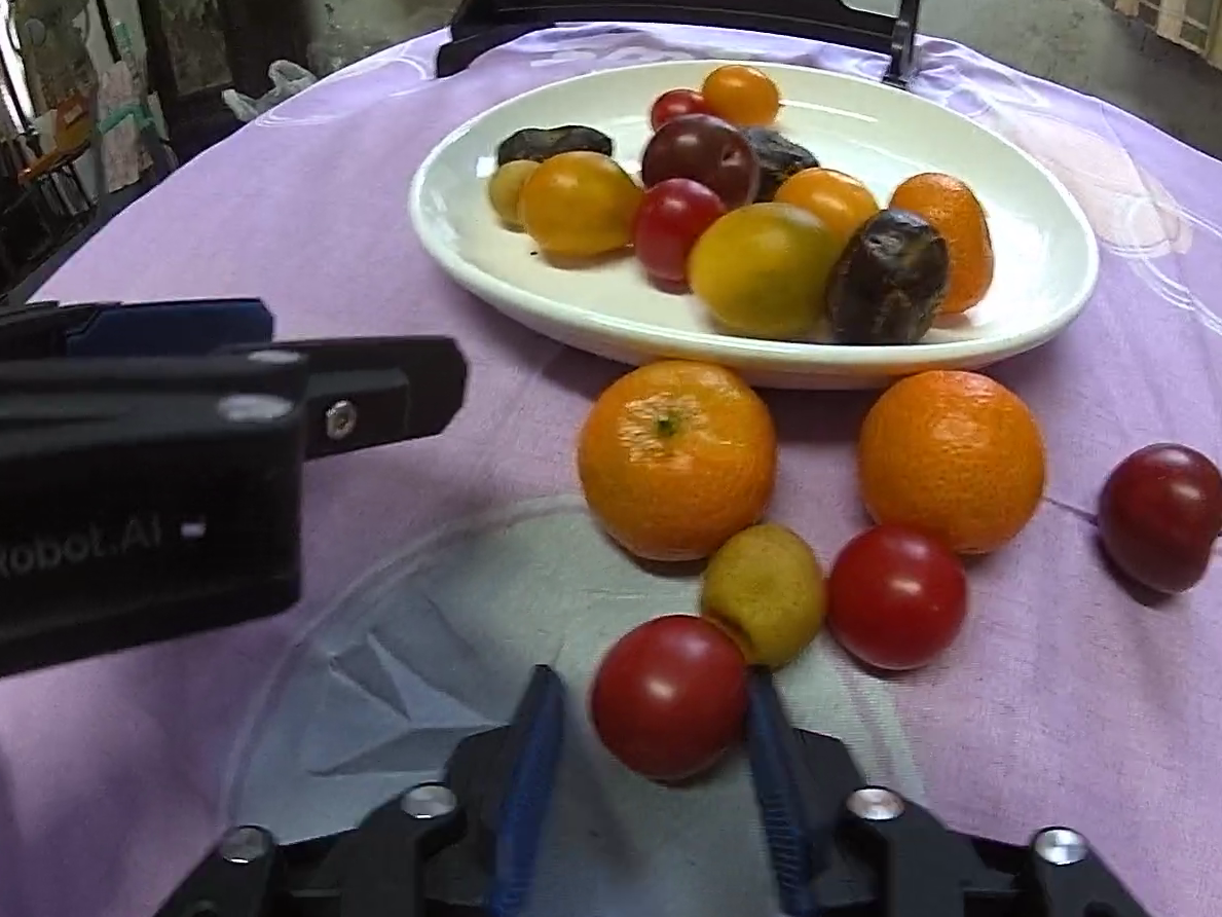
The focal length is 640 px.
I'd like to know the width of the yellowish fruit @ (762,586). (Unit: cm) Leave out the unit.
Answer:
2.5
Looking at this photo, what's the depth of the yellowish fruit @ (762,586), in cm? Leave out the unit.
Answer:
11.6
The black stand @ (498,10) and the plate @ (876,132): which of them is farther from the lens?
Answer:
black stand
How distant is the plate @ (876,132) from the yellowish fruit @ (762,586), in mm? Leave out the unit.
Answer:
261
